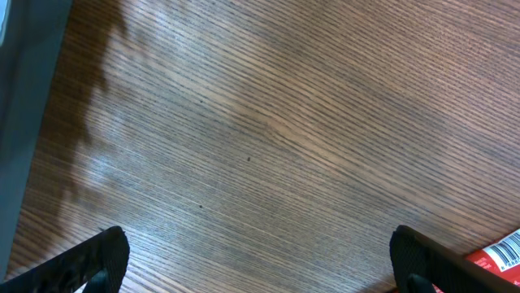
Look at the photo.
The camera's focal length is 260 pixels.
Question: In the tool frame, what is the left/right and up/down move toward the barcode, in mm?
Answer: Right by 148 mm, down by 52 mm.

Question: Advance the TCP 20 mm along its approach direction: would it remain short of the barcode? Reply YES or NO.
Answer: YES.

